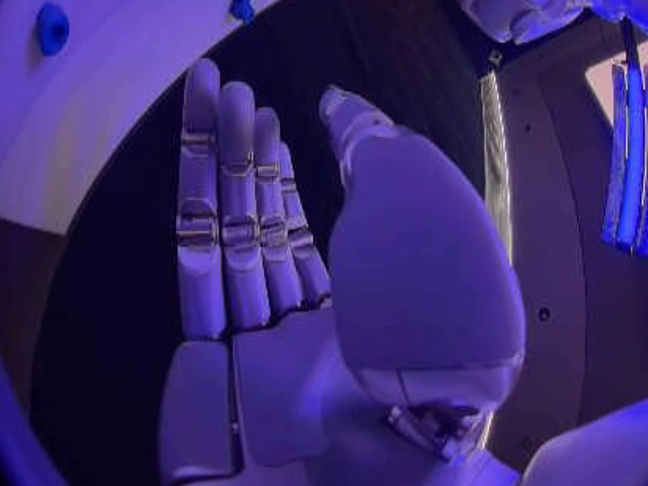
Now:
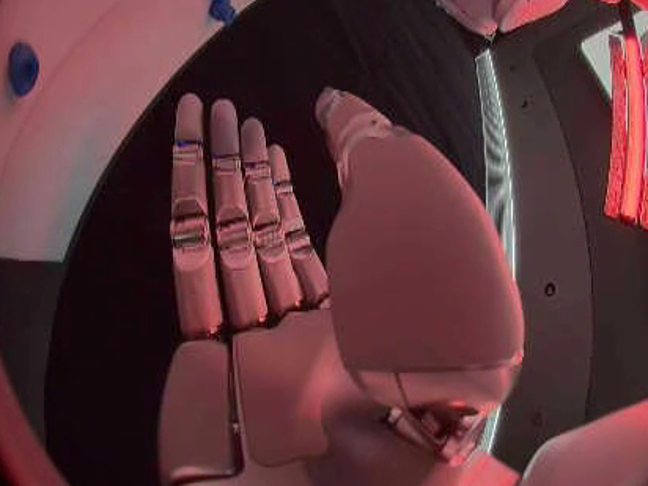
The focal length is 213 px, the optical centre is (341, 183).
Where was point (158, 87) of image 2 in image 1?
[174, 75]
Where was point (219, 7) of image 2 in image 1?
[239, 6]
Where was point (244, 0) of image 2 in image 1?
[263, 2]
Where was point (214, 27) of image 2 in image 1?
[233, 24]
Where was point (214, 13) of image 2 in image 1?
[234, 11]
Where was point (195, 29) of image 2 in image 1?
[215, 23]
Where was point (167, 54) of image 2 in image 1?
[187, 44]
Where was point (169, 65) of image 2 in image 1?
[187, 55]
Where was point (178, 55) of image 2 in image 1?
[197, 47]
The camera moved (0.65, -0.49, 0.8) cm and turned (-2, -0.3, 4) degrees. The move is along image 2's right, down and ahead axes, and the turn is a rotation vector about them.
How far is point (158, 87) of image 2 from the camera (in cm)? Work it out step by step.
Match in image 1: (174, 75)
Lens distortion: too large to triangulate
Depth ≈ 14.4 cm
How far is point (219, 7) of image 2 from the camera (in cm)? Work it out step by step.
Match in image 1: (239, 6)
Lens distortion: too large to triangulate
Depth ≈ 15.0 cm
